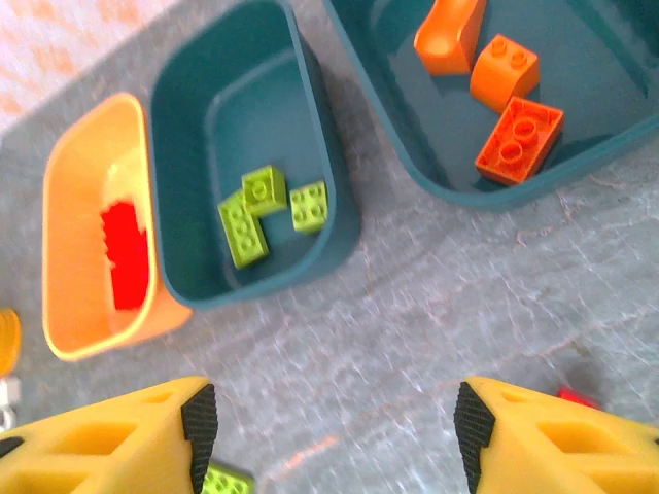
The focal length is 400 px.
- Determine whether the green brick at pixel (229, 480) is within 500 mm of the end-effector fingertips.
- yep
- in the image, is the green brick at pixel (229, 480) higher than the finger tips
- nope
